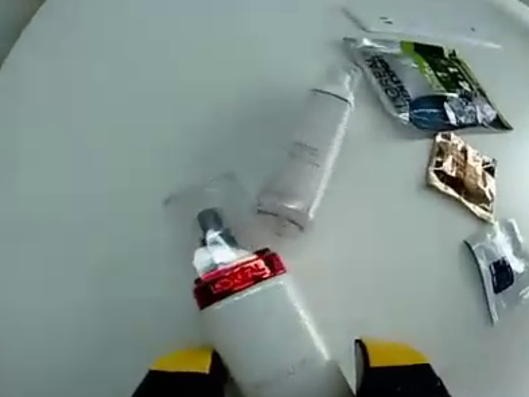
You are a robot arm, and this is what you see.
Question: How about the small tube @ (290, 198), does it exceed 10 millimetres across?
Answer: yep

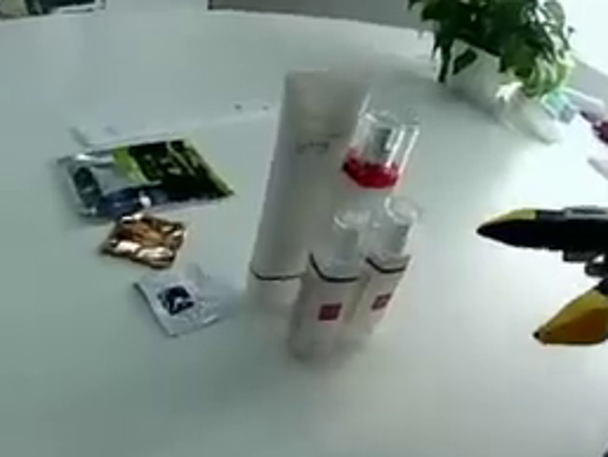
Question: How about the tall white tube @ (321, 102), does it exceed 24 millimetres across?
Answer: yep

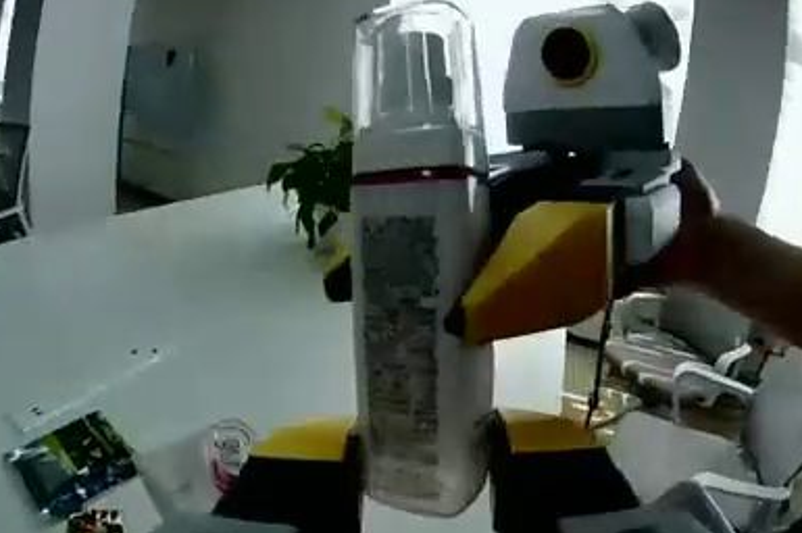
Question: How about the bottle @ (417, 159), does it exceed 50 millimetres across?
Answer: nope

